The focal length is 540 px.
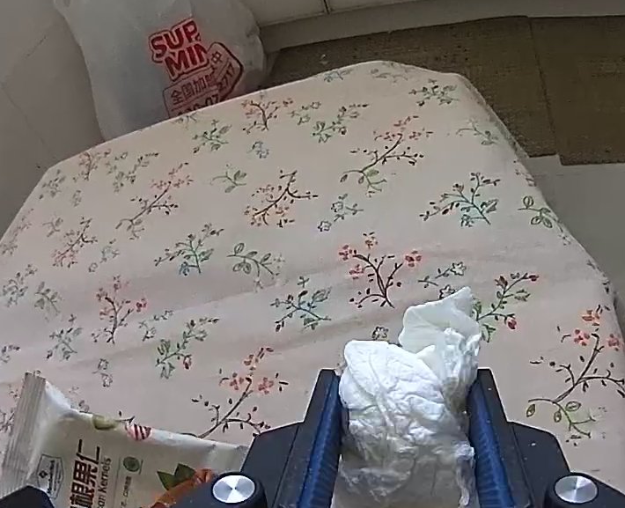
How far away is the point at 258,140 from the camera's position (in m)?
0.456

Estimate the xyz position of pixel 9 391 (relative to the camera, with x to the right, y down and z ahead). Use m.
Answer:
(-0.250, 0.107, 0.380)

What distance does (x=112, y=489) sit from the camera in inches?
7.64

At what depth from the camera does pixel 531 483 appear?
0.076m

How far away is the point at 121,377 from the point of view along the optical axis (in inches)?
13.85

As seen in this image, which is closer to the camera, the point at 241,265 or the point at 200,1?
the point at 241,265

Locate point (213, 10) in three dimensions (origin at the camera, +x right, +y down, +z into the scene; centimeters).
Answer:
(-17.5, -39.6, 82.3)

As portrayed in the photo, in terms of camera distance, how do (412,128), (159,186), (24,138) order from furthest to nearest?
1. (24,138)
2. (159,186)
3. (412,128)

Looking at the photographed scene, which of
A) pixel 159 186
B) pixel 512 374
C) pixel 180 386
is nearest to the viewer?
pixel 512 374

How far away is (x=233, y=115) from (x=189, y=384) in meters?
0.262

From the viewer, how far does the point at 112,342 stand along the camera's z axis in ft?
1.223

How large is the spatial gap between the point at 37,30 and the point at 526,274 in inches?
32.48

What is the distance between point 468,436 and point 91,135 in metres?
0.926

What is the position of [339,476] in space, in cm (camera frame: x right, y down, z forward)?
(0.4, 4.7, 10.9)

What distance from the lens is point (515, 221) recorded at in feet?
1.064

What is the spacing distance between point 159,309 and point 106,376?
2.43 inches

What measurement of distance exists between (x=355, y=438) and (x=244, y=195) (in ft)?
1.079

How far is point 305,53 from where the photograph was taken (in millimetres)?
1009

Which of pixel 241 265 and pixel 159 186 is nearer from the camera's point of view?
pixel 241 265

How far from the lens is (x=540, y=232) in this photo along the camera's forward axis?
0.315m

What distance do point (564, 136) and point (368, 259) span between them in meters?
0.497

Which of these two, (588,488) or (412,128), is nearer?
(588,488)

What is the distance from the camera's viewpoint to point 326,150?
42.1 centimetres
